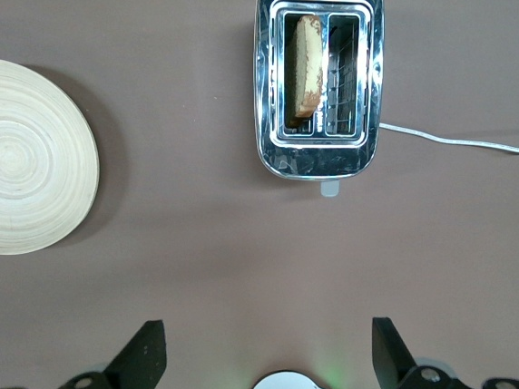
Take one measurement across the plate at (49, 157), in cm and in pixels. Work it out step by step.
Real size ~ 25.9 cm
Edge pixels: (49, 81), (49, 245)
Size in the image = 245 - 81 = 164 px
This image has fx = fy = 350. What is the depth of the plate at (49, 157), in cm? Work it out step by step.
Depth = focal length * real size / size in the image = 350 * 25.9 / 164 = 55.3 cm
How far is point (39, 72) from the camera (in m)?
0.556
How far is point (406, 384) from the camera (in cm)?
10.2
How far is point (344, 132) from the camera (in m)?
0.446
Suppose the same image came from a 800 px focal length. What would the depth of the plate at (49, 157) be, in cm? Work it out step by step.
Depth = focal length * real size / size in the image = 800 * 25.9 / 164 = 126.3 cm
